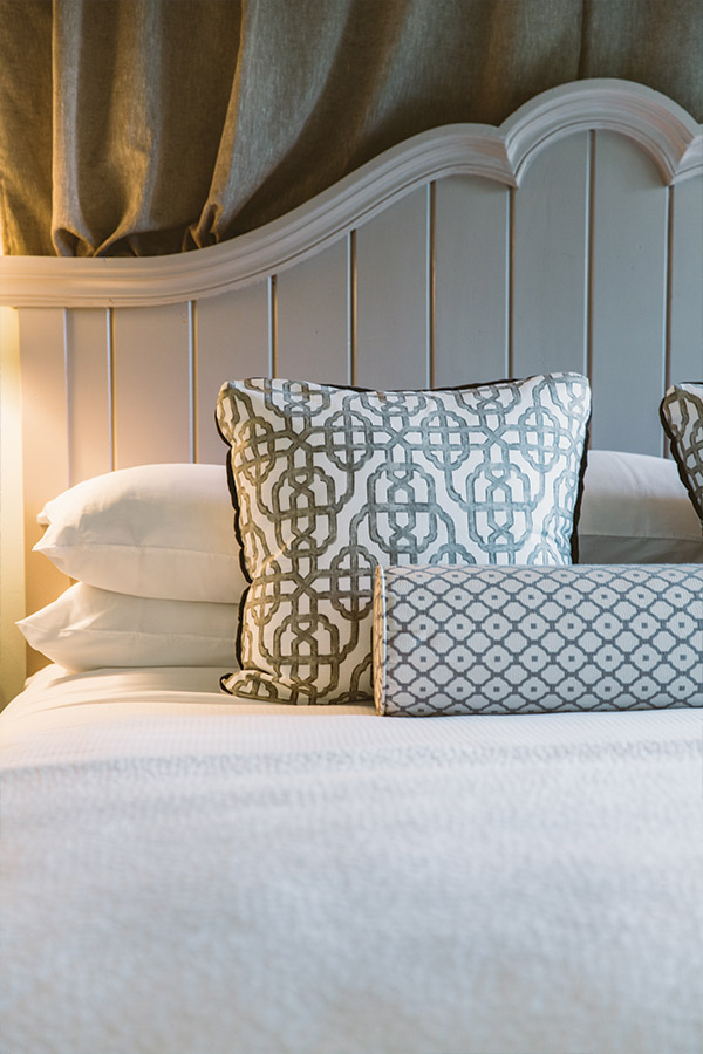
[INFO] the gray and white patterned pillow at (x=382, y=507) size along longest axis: 0.53 m
